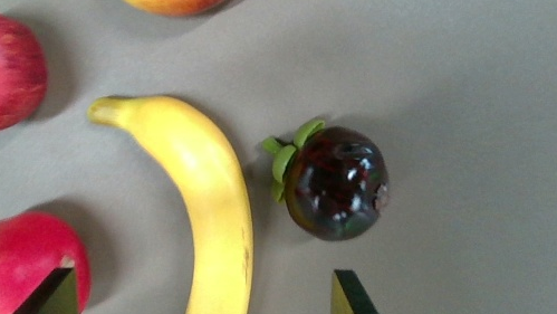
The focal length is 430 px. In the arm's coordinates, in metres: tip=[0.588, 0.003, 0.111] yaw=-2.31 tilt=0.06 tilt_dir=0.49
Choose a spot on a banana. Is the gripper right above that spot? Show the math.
Banana: pixel (201, 225)
Where the gripper would land: (220, 231)
Gap right in the image ≈ -0.011 m
Gap up in the image ≈ 0.003 m
Image right, in the arm's axes = (cos(yaw), sin(yaw)) = (cos(-2.31), sin(-2.31)) = (-0.674, -0.739)
Image up, in the arm's axes = (-sin(yaw), cos(yaw)) = (0.739, -0.674)
Move = gap right × image right + gap up × image up = -0.011 × (-0.674, -0.739) + 0.003 × (0.739, -0.674) = (0.010, 0.006) m
New position = tip + move = (0.588, 0.003) + (0.010, 0.006) = (0.598, 0.009) m
Distance to move = √(0.010² + 0.006²) = 0.012 m
Lined up (within 0.02 m)? 0.012 < 0.02, so yes
